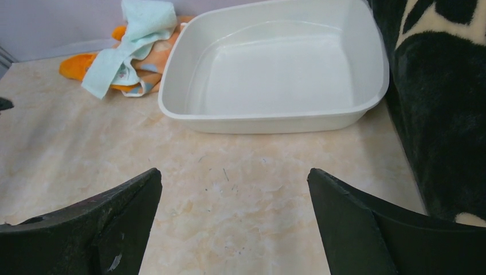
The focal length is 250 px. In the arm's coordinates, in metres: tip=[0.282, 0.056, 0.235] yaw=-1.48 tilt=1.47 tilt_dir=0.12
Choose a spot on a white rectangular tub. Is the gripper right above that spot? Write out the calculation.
White rectangular tub: pixel (258, 122)
Where the gripper would land: (277, 246)
Offset right in the picture ≈ -0.009 m
Offset up in the picture ≈ 0.159 m
Picture right, in the arm's axes = (cos(yaw), sin(yaw)) = (cos(-1.48), sin(-1.48)) = (0.091, -0.996)
Picture up, in the arm's axes = (-sin(yaw), cos(yaw)) = (0.996, 0.091)
Move = offset right × picture right + offset up × picture up = -0.009 × (0.091, -0.996) + 0.159 × (0.996, 0.091) = (0.158, 0.023) m
New position = tip + move = (0.282, 0.056) + (0.158, 0.023) = (0.440, 0.079) m
Length of the move = √(0.158² + 0.023²) = 0.160 m
Lined up (within 0.02 m)? 0.160 ≥ 0.02, so no
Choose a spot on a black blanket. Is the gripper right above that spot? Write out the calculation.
Black blanket: pixel (441, 114)
Where the gripper would land: (277, 246)
Offset right in the picture ≈ 0.165 m
Offset up in the picture ≈ 0.070 m
Picture right, in the arm's axes = (cos(yaw), sin(yaw)) = (cos(-1.48), sin(-1.48)) = (0.091, -0.996)
Picture up, in the arm's axes = (-sin(yaw), cos(yaw)) = (0.996, 0.091)
Move = offset right × picture right + offset up × picture up = 0.165 × (0.091, -0.996) + 0.070 × (0.996, 0.091) = (0.085, -0.158) m
New position = tip + move = (0.282, 0.056) + (0.085, -0.158) = (0.367, -0.102) m
Length of the move = √(0.085² + (-0.158)²) = 0.179 m
Lined up (within 0.02 m)? 0.179 ≥ 0.02, so no
